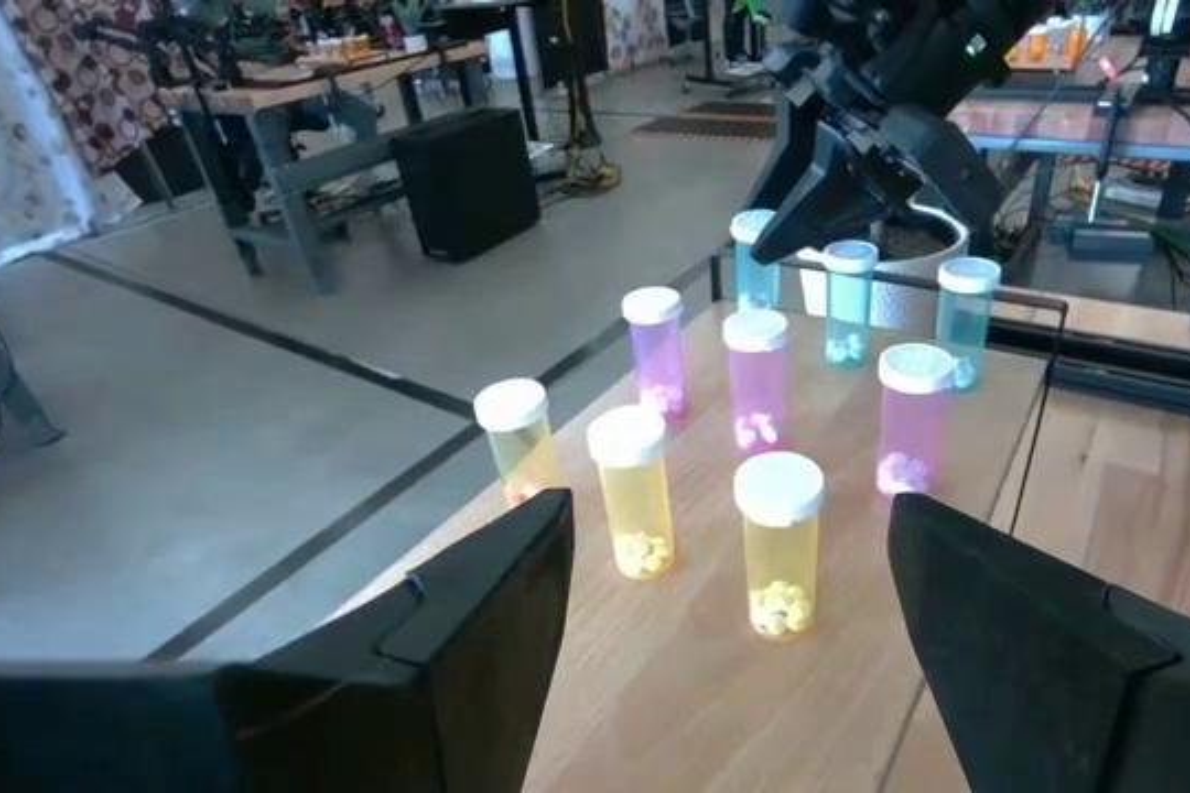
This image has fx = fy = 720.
Seen from the camera, the translucent plastic medicine bottle at x=776, y=542 lies at a depth of 9 in.
From the image, the width of the translucent plastic medicine bottle at x=776, y=542 is estimated at 1 in.
